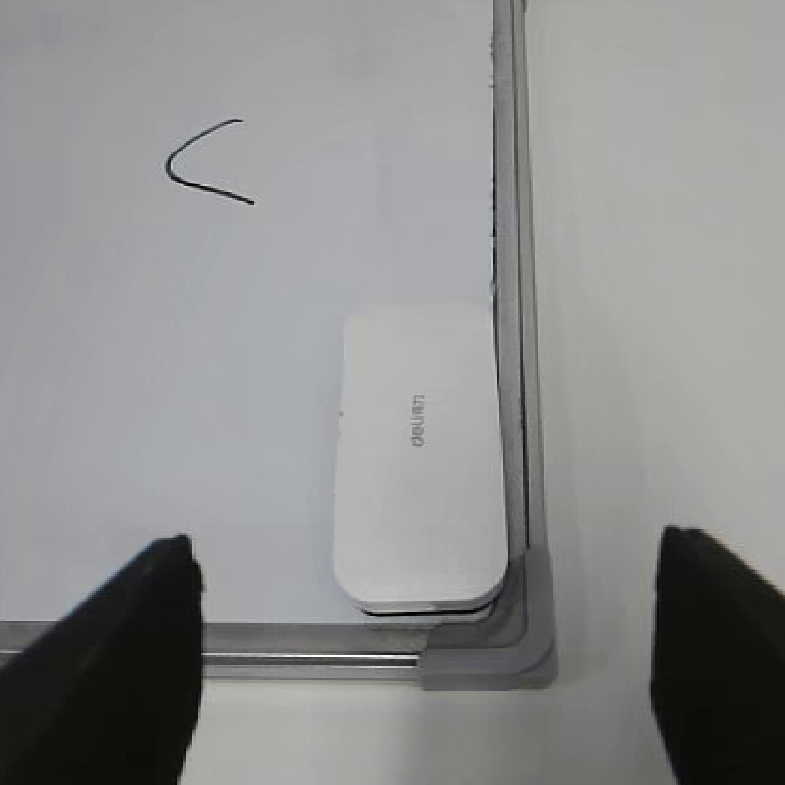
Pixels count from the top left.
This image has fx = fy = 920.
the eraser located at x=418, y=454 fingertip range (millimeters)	231
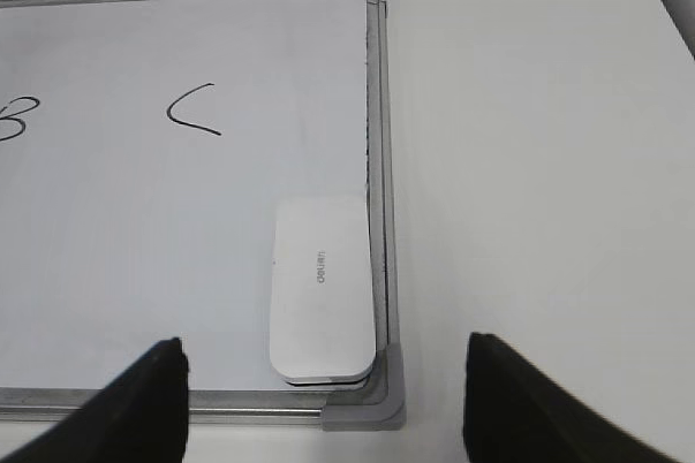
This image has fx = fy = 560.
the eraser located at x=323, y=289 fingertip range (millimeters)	232
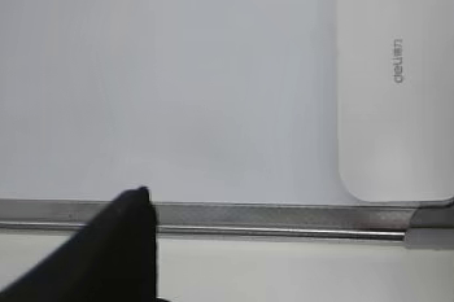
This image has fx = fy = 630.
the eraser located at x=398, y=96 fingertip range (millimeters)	203
